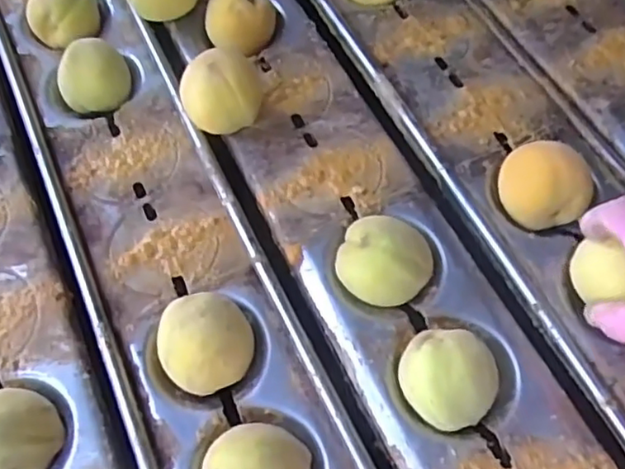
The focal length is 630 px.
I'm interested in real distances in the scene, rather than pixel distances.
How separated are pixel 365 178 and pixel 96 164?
0.732 ft

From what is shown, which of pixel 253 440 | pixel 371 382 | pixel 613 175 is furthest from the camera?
pixel 613 175

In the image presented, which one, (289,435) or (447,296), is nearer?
(289,435)

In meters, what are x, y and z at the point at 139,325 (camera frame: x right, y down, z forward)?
(-0.125, 0.066, 0.453)

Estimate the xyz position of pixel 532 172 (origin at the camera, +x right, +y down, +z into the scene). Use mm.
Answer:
(162, -45, 467)

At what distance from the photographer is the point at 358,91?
55.3 cm

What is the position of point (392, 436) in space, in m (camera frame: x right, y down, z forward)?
(0.052, 0.132, 0.412)

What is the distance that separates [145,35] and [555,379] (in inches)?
17.68

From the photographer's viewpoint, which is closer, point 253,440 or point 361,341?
point 253,440

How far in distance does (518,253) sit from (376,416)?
161 mm

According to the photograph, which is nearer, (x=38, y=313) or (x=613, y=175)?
(x=38, y=313)

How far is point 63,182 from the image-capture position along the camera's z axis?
50.7 cm

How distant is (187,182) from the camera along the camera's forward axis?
51.4 centimetres

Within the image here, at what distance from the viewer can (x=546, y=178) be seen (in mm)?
459

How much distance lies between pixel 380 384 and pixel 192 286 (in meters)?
0.155

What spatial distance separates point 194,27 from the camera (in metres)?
0.591

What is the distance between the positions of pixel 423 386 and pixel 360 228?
0.117 metres

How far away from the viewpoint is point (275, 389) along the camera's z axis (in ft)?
1.424

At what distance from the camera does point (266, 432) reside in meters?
0.391

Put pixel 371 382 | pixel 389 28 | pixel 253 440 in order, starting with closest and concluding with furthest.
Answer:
pixel 253 440 → pixel 371 382 → pixel 389 28

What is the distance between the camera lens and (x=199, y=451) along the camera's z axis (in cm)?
41.0

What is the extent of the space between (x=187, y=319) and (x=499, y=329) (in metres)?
0.216

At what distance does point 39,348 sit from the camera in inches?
17.55
